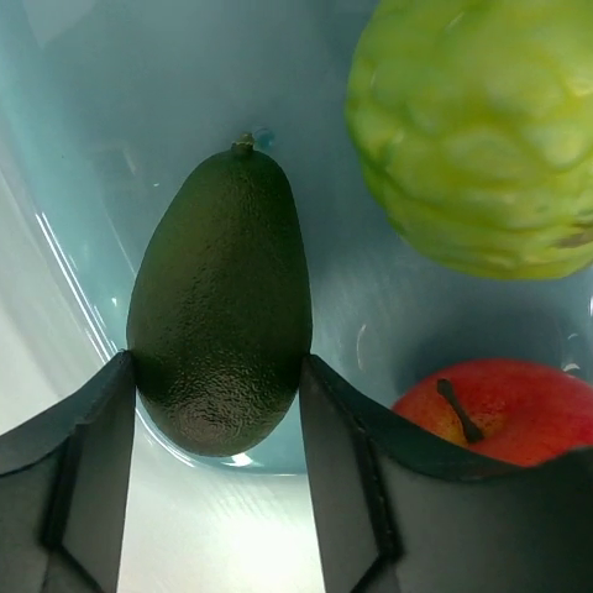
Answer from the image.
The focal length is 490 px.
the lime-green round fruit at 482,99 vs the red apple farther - the red apple
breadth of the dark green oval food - 51 millimetres
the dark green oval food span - 86 millimetres
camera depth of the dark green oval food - 127 millimetres
